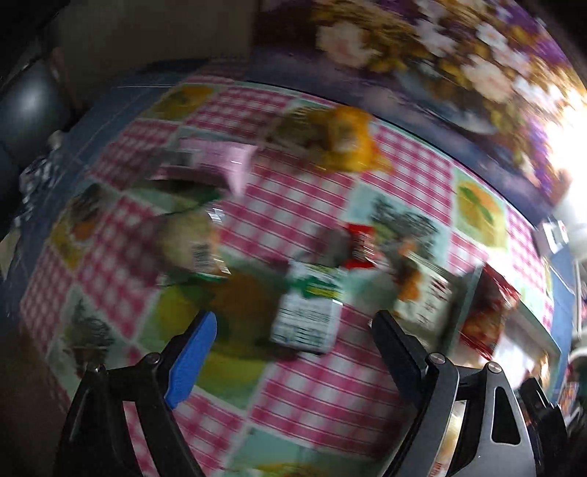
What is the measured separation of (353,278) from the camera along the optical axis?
0.185m

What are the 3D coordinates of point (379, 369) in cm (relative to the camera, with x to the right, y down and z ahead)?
(7.1, 9.6, 15.8)

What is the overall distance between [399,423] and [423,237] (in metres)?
0.181

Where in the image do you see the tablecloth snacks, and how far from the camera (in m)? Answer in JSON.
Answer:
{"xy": [306, 312], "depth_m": 0.150}

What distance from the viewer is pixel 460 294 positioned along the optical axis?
0.164 metres

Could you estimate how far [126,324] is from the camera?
16.0 centimetres

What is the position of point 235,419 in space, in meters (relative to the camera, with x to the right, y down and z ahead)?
(-0.046, 0.134, 0.139)

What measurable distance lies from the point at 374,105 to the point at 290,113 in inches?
4.81

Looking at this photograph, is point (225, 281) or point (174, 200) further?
point (174, 200)

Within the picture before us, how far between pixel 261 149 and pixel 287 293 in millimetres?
166

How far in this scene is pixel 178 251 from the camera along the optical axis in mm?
166

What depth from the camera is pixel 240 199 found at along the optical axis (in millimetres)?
209

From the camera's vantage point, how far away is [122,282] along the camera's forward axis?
17.4 cm

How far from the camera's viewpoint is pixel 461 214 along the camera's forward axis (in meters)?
0.216

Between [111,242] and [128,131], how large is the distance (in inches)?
8.20

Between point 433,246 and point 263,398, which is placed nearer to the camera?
point 263,398

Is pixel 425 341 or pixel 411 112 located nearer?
pixel 425 341

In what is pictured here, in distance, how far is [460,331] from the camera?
0.509ft
